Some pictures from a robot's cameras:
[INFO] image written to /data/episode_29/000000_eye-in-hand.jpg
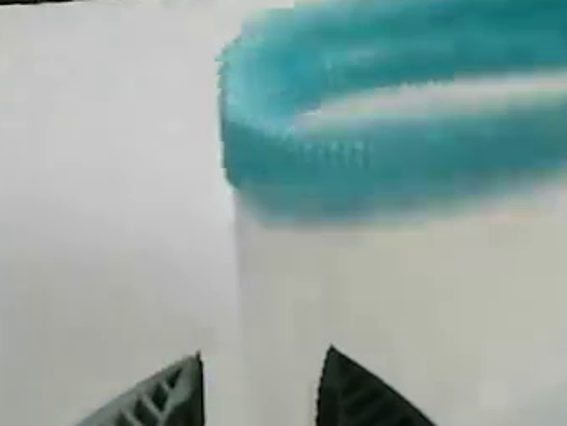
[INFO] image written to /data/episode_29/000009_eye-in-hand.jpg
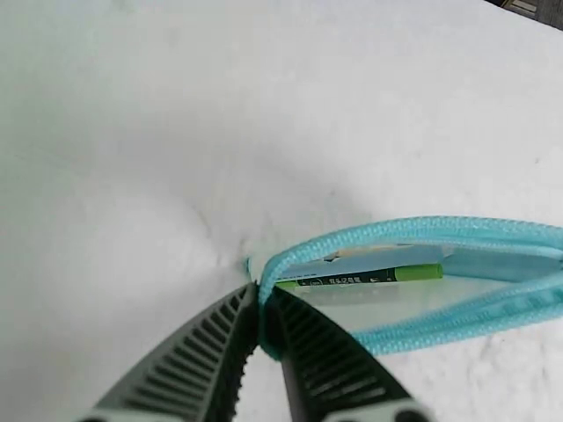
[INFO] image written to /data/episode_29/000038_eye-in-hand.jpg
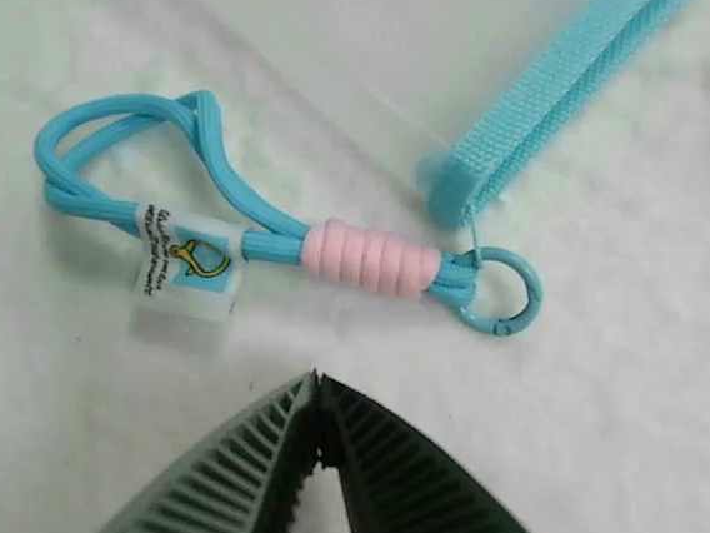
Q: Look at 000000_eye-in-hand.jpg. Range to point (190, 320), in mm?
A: Roughly 307 millimeters.
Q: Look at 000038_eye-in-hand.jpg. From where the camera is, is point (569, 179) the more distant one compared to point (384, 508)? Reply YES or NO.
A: YES
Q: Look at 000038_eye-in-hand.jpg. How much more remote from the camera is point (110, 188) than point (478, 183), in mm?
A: Point (110, 188) is farther by 28 millimeters.
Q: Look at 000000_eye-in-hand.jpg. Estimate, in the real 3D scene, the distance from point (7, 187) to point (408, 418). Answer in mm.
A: Roughly 278 millimeters in a straight line.
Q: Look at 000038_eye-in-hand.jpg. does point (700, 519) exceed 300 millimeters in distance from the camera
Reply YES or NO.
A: NO
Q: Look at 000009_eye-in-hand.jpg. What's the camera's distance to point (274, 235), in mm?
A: Its depth is about 279 millimeters.
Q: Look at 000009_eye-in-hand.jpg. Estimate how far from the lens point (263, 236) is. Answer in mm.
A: 276 millimeters.
